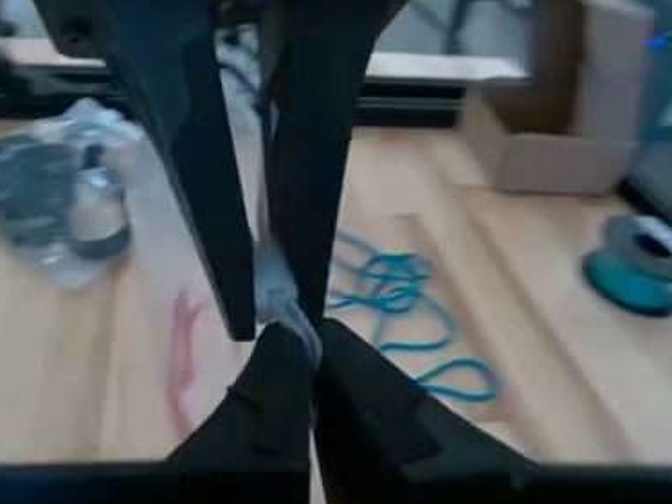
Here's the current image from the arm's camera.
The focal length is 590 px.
camera range to point column 588, row 54: 43.2 cm
point column 390, row 263/point column 256, row 438 closer to camera: Point column 256, row 438
depth at point column 379, row 312: 36.6 cm
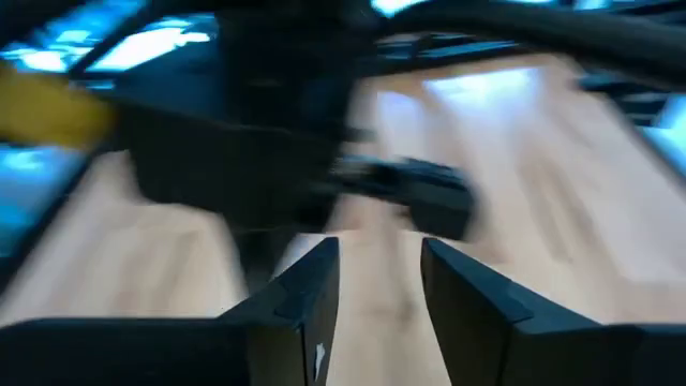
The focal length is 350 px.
camera range to point column 215, row 301: 33.8 cm
point column 450, row 301/point column 660, row 280 closer to camera: Point column 450, row 301
depth at point column 587, row 87: 46.1 cm
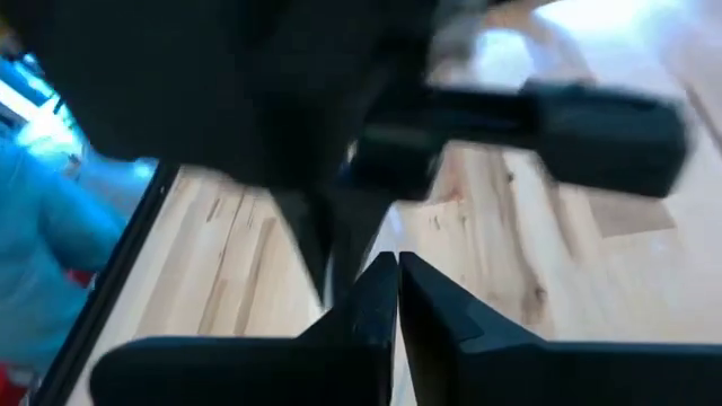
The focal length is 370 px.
camera range to point column 469, row 220: 30.5 cm
point column 448, row 93/point column 420, row 368 closer to camera: Point column 420, row 368
depth at point column 414, row 109: 10.9 cm
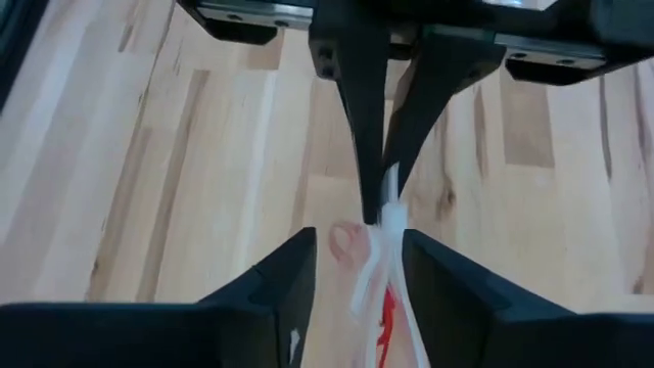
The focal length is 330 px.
camera range to point column 491, row 136: 30.5 cm
point column 587, row 115/point column 413, row 131 closer to camera: Point column 413, row 131
depth at point column 14, row 120: 32.9 cm
